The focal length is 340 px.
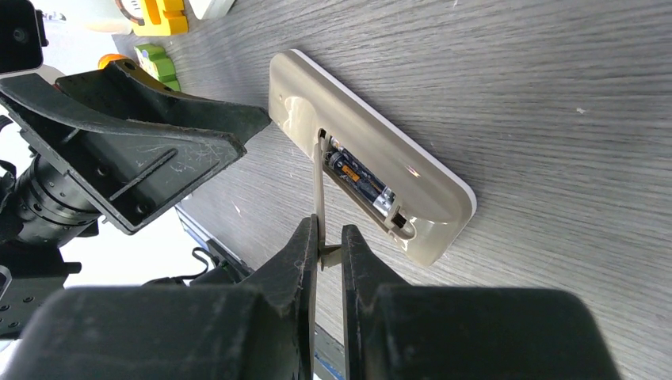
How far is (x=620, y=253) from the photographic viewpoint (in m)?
0.108

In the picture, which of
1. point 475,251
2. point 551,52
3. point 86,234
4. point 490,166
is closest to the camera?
point 551,52

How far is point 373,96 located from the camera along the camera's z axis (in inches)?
6.37

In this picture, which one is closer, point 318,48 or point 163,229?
point 318,48

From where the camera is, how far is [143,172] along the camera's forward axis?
0.652ft

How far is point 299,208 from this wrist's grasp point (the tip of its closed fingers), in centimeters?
12.7

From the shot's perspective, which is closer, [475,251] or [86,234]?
[475,251]

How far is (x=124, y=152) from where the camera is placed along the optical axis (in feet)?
0.642

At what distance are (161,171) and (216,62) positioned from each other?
12.3cm

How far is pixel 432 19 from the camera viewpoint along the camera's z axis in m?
0.124

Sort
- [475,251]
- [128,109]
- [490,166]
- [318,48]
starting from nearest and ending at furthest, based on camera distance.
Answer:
[490,166]
[475,251]
[318,48]
[128,109]

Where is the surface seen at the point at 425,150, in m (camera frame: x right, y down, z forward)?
(0.039, -0.018, 0.151)

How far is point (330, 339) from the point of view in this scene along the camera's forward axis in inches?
13.49

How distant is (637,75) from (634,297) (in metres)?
0.071

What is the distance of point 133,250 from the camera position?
0.714m

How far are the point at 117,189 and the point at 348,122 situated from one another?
14.5 centimetres

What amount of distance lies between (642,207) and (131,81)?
0.288 metres

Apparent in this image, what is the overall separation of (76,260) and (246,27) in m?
0.657

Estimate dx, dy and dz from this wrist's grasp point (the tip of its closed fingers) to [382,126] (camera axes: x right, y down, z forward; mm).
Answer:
(23, -46, 3)

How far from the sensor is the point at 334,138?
0.166 meters

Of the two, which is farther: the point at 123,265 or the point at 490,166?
the point at 123,265

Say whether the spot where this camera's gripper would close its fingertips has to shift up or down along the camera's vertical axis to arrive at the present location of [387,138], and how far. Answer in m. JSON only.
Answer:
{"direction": "up", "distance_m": 0.039}

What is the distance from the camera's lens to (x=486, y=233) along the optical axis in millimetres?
145

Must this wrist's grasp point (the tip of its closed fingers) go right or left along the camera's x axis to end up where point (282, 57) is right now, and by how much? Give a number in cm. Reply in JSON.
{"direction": "left", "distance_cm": 2.6}

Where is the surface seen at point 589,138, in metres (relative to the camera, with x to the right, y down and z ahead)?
(0.075, -0.016, 0.102)

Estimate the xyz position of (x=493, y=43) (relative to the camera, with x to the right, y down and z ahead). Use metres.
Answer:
(0.051, -0.049, 0.112)

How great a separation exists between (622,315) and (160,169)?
225 mm
